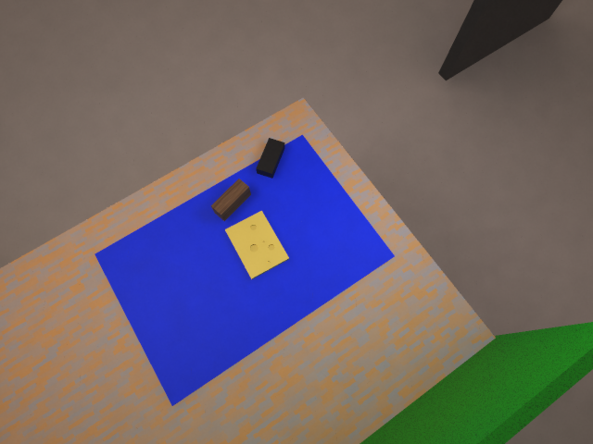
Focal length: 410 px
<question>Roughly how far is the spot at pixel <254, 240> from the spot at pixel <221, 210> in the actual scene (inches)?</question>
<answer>4 in</answer>
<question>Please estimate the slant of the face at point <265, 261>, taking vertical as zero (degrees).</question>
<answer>89 deg</answer>
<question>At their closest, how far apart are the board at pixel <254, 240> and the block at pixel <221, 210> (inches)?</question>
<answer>1 in</answer>
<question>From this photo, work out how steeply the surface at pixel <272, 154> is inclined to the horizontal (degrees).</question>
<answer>0 deg</answer>
